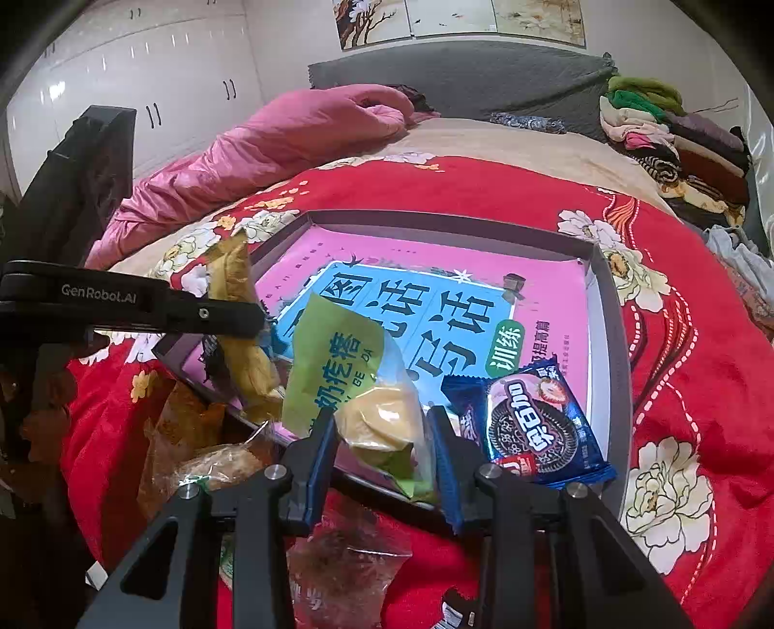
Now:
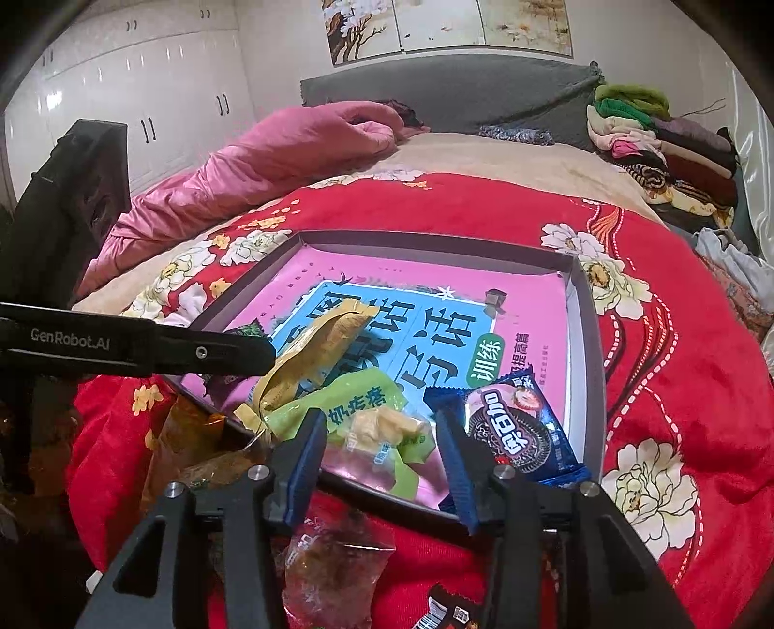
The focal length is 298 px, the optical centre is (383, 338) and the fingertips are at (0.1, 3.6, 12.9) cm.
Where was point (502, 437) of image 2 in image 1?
[527, 432]
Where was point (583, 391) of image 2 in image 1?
[606, 385]
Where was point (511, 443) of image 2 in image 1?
[536, 439]
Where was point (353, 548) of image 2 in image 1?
[365, 553]
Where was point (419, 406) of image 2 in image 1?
[436, 396]
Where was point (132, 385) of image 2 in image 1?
[132, 371]
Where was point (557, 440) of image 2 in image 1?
[584, 436]
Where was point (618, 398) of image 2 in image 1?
[641, 394]
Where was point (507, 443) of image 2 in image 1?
[532, 439]
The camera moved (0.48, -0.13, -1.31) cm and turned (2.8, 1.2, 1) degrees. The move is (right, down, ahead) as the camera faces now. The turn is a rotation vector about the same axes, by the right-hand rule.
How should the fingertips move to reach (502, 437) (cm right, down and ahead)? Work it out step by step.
Same point in image 1: (527, 432)
Lens distortion: too large to triangulate
Estimated depth ≈ 12.3 cm
Right of the camera ≈ 5.4 cm
Down from the camera ≈ 4.5 cm
From the fingertips = (right, down, depth) − fingertips = (5.4, 4.5, 12.3) − (0.1, 3.6, 12.9) = (5.3, 0.9, -0.6) cm
Between the fingers? no
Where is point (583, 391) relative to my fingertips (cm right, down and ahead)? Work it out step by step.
Same point in image 1: (606, 385)
Lens distortion: too large to triangulate
Estimated depth ≈ 14.7 cm
Right of the camera ≈ 11.9 cm
Down from the camera ≈ 3.2 cm
From the fingertips = (right, down, depth) − fingertips = (11.9, 3.2, 14.7) − (0.1, 3.6, 12.9) = (11.8, -0.4, 1.8) cm
Between the fingers? no
